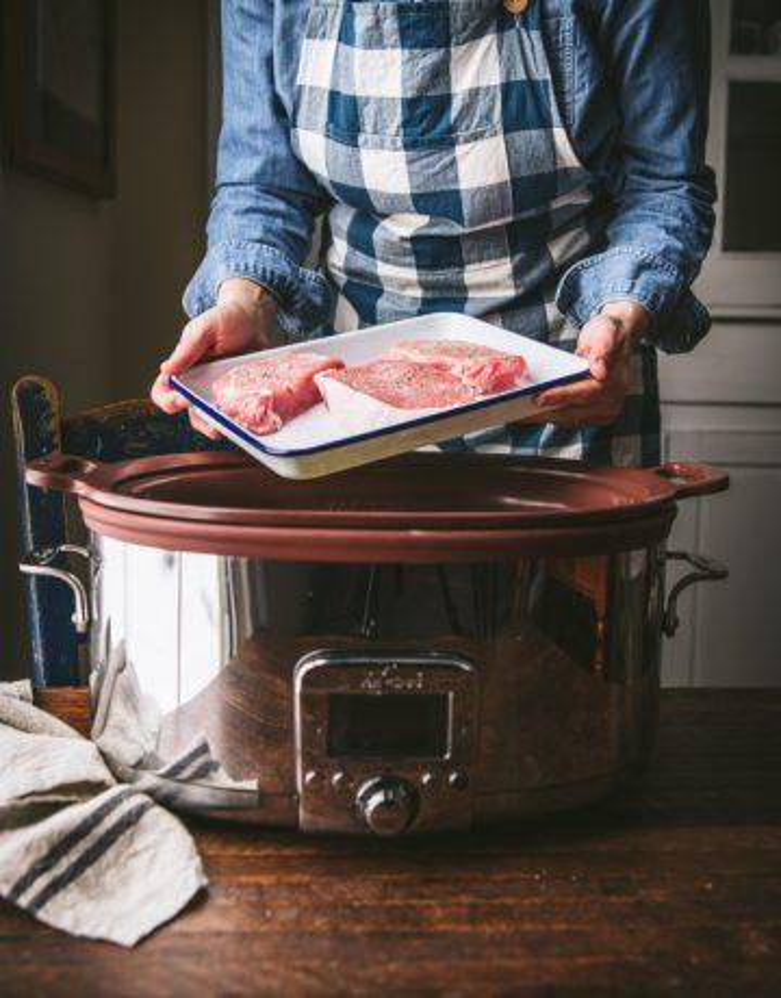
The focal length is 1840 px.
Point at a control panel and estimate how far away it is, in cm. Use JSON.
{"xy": [385, 740], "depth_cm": 113.2}
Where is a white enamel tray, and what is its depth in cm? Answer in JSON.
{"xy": [411, 434], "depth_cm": 123.4}
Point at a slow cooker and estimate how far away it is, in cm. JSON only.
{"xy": [378, 634], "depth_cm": 110.9}
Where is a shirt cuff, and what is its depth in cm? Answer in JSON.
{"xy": [641, 289], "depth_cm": 148.4}
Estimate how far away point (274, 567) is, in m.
1.110
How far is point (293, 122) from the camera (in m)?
1.688
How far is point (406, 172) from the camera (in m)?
1.641
